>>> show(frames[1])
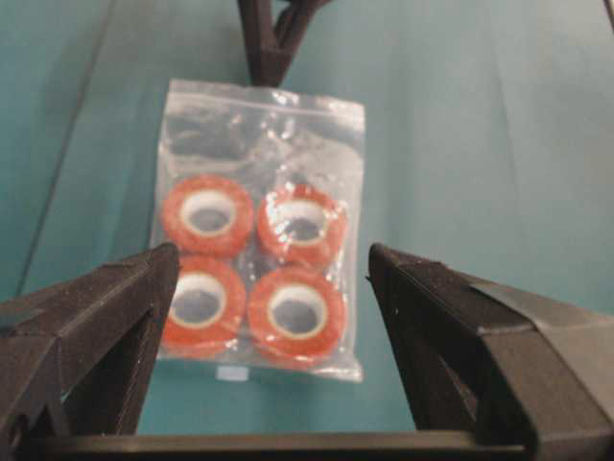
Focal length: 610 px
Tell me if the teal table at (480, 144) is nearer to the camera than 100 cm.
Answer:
Yes
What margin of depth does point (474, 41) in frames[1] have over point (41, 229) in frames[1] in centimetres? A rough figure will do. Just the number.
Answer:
16
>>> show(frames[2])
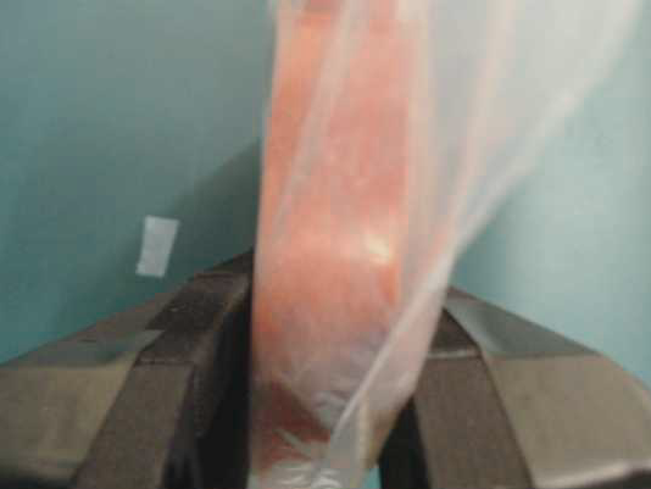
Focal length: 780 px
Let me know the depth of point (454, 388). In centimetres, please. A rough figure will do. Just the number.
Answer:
8
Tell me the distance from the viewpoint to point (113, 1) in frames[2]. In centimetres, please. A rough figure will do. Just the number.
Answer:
22
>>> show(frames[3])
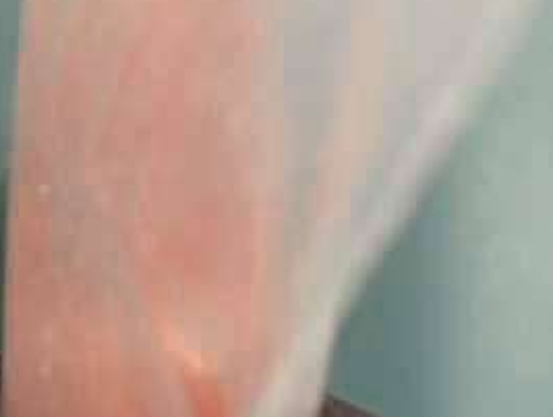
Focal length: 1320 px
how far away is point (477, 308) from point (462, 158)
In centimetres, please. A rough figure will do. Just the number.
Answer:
3
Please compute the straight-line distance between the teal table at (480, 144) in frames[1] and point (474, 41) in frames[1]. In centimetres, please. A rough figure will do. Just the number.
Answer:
12
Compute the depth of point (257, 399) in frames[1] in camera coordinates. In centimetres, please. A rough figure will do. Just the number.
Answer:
33
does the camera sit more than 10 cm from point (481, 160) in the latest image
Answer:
Yes
